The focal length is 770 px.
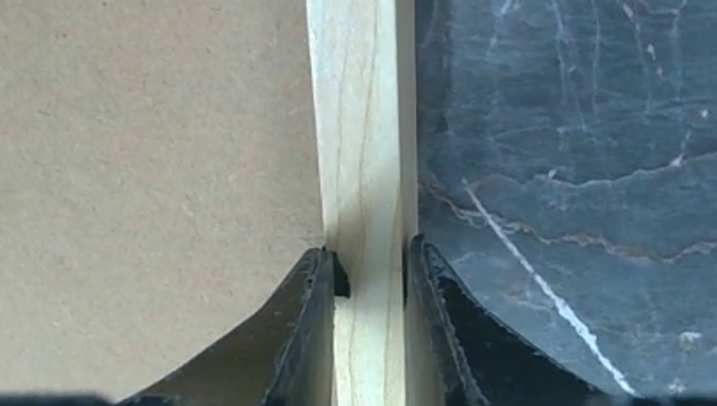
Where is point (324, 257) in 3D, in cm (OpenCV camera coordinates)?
(-0.6, 0.9, 13.4)

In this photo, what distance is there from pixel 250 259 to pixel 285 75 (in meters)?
0.044

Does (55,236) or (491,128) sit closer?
(491,128)

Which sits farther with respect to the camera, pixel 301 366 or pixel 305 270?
pixel 305 270

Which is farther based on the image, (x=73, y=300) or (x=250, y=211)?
(x=73, y=300)

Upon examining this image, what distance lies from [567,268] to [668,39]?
0.050 meters

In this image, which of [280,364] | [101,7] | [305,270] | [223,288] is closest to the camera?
[280,364]

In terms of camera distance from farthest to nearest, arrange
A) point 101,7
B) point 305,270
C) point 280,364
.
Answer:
point 101,7
point 305,270
point 280,364

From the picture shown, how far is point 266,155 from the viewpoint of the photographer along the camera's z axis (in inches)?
6.13

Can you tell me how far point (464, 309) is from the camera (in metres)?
0.106

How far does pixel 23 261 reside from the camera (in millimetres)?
188

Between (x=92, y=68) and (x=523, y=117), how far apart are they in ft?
0.283

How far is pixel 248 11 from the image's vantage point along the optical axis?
0.468ft

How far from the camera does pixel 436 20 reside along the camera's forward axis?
13.5 cm

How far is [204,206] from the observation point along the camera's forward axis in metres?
0.165

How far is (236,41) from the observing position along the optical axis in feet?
0.478

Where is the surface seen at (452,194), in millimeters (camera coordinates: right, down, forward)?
(19, -2, 151)

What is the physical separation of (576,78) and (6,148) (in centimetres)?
12.4

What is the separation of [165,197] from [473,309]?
0.278ft

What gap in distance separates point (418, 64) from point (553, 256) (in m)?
0.047

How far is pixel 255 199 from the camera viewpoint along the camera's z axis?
0.161 metres

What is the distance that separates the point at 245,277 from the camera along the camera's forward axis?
0.171 metres

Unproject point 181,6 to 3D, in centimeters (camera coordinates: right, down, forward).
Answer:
(-3.3, -3.7, 14.5)
